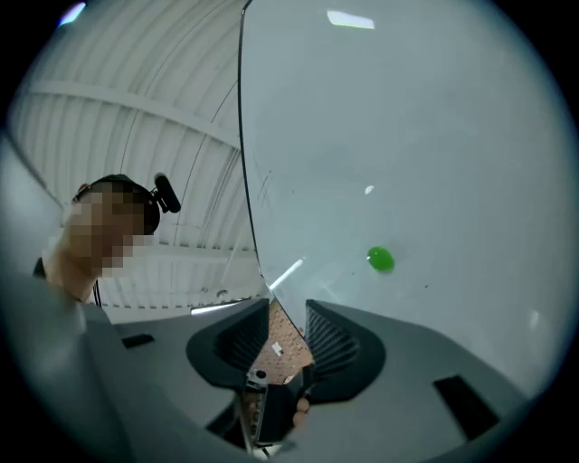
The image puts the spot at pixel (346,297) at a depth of 0.22 meters.
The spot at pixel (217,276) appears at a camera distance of 2.42 meters.
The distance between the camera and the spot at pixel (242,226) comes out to 2.13 meters.
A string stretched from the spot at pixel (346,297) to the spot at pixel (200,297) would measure 3.28 meters.
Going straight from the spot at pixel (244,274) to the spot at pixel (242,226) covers 1.32 meters.
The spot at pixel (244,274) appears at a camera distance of 2.89 meters.
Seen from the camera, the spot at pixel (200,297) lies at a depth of 2.45 meters.
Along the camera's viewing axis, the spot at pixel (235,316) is 0.07 meters out.
